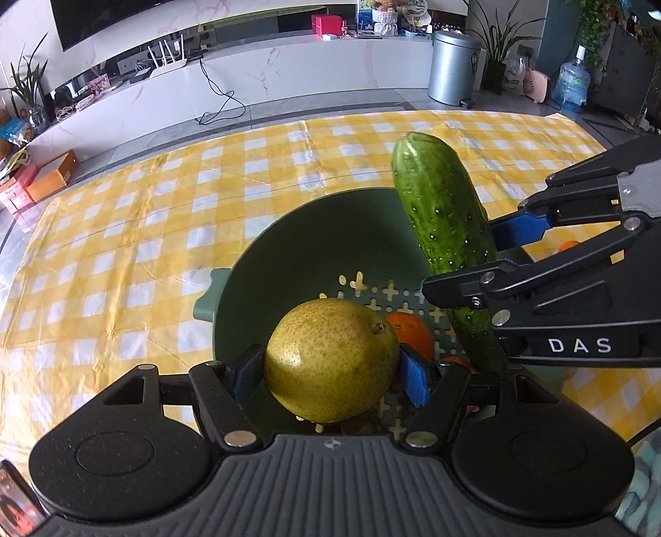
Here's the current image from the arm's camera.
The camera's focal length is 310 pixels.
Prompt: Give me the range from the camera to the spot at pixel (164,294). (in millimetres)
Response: It's about 257 mm away.

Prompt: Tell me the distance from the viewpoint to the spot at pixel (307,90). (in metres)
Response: Maybe 1.39 m.

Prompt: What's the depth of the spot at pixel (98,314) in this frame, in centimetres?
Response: Roughly 24 cm.

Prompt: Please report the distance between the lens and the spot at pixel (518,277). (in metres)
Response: Roughly 0.10 m.

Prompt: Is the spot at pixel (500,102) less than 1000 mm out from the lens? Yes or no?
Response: no

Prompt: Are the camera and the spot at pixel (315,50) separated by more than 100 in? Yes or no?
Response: no

